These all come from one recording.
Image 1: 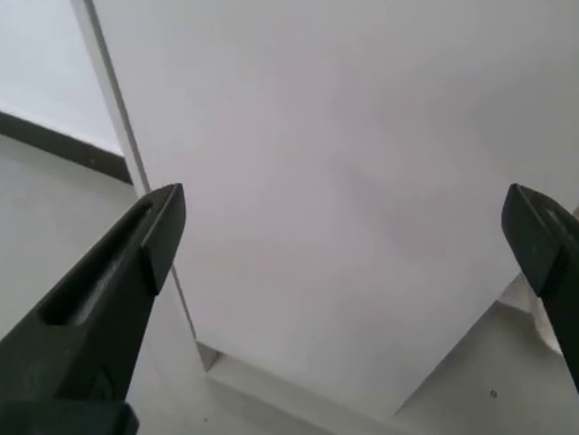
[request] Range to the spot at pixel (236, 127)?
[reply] 10.6 inches.
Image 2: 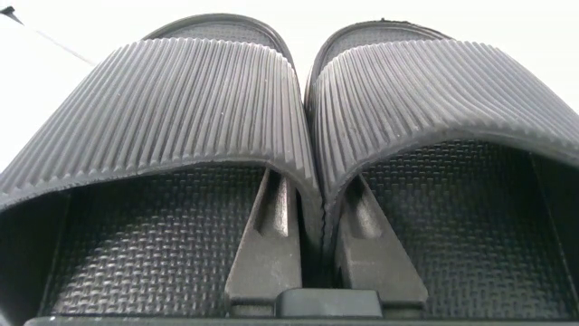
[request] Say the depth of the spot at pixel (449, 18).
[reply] 13.8 inches.
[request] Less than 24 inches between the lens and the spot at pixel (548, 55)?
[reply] Yes.
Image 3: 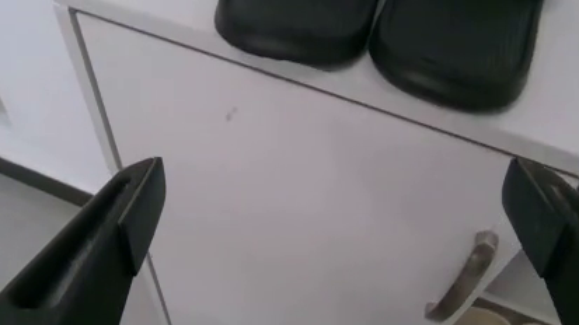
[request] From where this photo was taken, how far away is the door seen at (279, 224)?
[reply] 13.0 inches.
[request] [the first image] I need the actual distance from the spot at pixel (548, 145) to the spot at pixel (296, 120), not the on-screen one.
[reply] 5.1 inches.
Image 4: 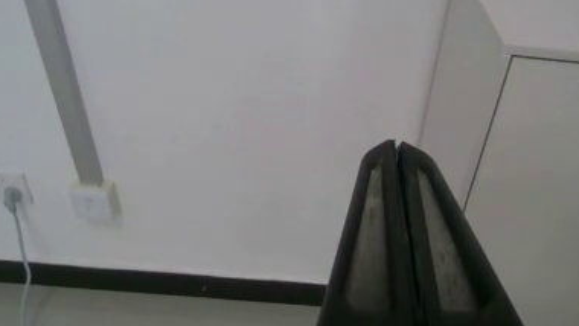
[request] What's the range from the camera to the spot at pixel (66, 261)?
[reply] 45.0 inches.
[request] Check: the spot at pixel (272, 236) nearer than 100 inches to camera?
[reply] Yes.
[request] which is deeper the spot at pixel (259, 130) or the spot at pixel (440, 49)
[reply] The spot at pixel (259, 130).
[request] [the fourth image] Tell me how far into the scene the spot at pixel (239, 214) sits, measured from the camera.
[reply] 40.4 inches.
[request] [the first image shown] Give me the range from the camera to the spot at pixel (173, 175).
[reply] 13.0 inches.
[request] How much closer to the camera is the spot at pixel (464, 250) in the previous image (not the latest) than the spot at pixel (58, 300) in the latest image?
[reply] 34.8 inches.
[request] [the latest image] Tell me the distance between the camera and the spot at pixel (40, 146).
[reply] 38.1 inches.
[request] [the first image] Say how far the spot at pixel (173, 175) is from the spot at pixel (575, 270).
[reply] 11.2 inches.
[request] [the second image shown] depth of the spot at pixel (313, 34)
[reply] 13.3 inches.
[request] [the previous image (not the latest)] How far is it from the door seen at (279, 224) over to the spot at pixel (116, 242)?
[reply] 9.2 inches.
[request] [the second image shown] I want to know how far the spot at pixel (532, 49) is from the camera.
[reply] 13.2 inches.
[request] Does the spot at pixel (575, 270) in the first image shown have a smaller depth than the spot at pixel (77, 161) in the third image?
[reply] Yes.
